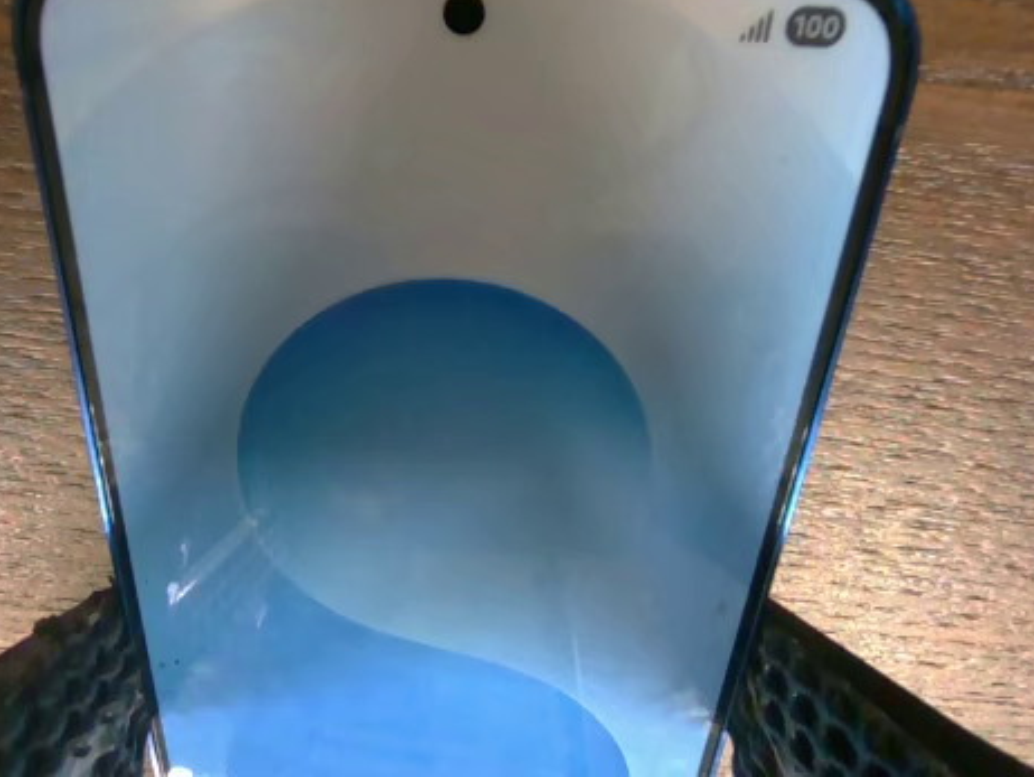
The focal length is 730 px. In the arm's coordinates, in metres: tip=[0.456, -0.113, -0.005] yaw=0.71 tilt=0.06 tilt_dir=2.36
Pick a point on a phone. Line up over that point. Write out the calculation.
Phone: pixel (464, 207)
Spot straight below the gripper: (446, 633)
Offset right in the picture ≈ 0.002 m
Offset up in the picture ≈ 0.058 m
Picture right, in the arm's axes = (cos(yaw), sin(yaw)) = (cos(0.71), sin(0.71)) = (0.758, 0.652)
Picture up, in the arm's axes = (-sin(yaw), cos(yaw)) = (-0.652, 0.758)
Move = offset right × picture right + offset up × picture up = 0.002 × (0.758, 0.652) + 0.058 × (-0.652, 0.758) = (-0.036, 0.045) m
Goal = tip + move = (0.456, -0.113) + (-0.036, 0.045) = (0.420, -0.068) m
Distance to move = √((-0.036)² + 0.045²) = 0.058 m
Lined up already (within 0.02 m)? 0.058 ≥ 0.02, so no
